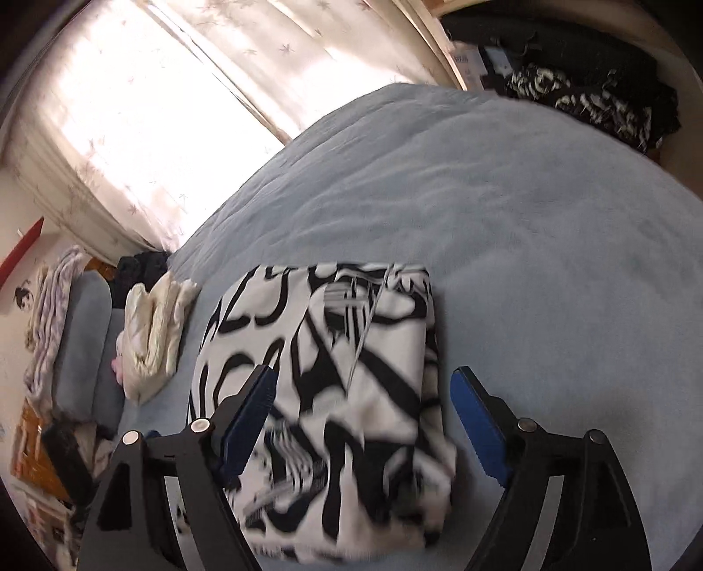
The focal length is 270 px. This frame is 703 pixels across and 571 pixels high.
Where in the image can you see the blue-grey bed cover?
(549, 264)

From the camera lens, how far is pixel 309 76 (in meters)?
0.989

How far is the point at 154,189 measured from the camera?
1.252 m

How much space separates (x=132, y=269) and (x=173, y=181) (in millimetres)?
613

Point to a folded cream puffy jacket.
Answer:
(154, 334)

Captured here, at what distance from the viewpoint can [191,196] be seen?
53.46 inches

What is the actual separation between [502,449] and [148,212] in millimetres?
1997

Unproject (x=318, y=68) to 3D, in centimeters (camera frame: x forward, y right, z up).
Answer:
(96.0, -17.9, 110.4)

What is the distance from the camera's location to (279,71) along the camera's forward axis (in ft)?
3.112

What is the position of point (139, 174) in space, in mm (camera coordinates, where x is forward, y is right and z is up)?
(1152, -1334, 752)

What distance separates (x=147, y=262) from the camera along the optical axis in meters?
1.333

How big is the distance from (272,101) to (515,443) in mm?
1515

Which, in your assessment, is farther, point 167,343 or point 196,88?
point 196,88

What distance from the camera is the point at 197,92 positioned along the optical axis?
36.48 inches

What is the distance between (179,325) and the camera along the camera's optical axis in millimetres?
584

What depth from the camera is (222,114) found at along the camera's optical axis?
1.063 m

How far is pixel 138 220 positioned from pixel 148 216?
8.9cm
